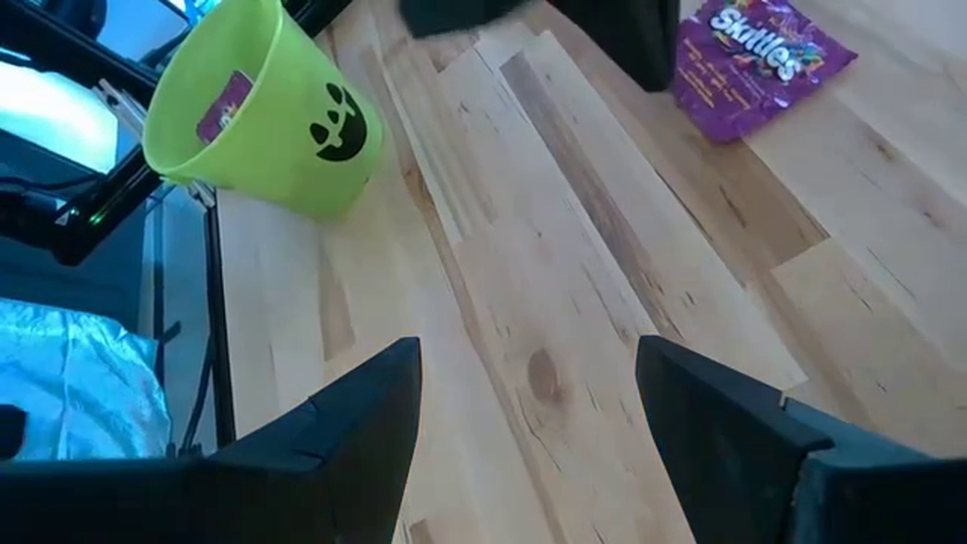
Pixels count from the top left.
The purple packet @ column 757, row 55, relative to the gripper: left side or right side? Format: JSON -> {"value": "right"}
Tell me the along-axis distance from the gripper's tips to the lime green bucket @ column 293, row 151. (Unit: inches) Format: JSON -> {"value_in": 9.7}
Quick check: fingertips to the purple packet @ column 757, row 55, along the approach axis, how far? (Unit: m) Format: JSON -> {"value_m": 0.188}
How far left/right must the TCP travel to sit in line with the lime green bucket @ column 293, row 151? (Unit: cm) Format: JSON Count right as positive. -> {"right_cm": -14.8}
